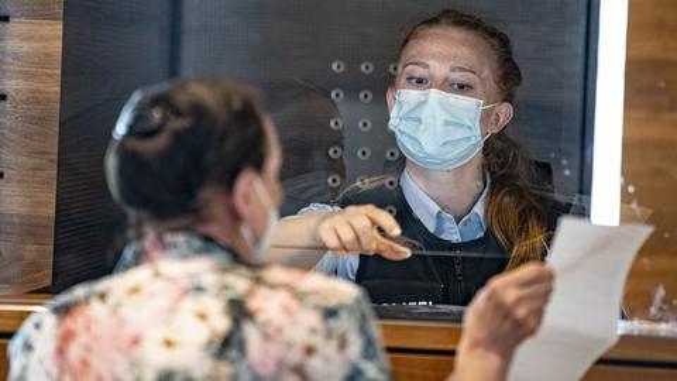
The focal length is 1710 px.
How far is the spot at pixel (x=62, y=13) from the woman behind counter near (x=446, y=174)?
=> 0.66 m.
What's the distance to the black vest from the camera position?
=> 2.75 m.
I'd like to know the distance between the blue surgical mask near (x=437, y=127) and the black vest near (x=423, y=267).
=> 0.30 m.
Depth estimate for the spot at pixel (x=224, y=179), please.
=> 1.72 m.
